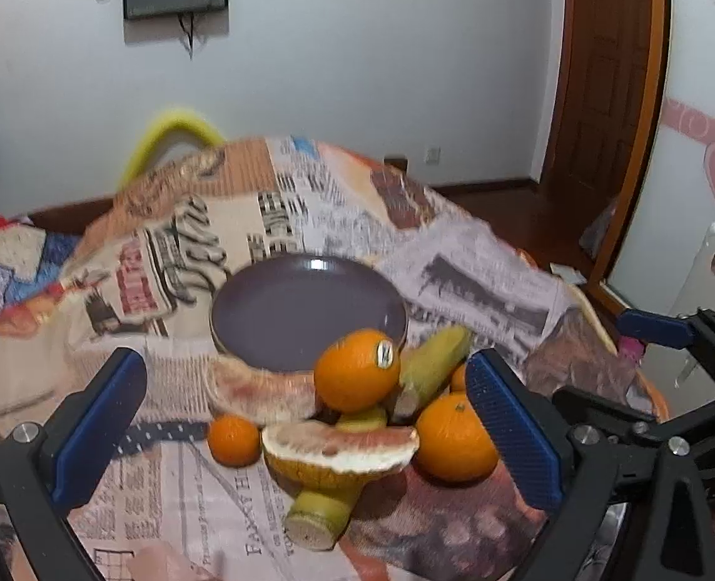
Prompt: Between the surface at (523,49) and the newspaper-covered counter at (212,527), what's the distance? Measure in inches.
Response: 94.5 in

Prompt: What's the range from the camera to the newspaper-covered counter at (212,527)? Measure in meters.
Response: 0.201 m

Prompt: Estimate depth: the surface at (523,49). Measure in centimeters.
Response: 174.2 cm

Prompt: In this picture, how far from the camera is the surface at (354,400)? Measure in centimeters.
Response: 25.3 cm

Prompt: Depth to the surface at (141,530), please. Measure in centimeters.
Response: 18.6 cm

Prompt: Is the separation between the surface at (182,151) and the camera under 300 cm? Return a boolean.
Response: True

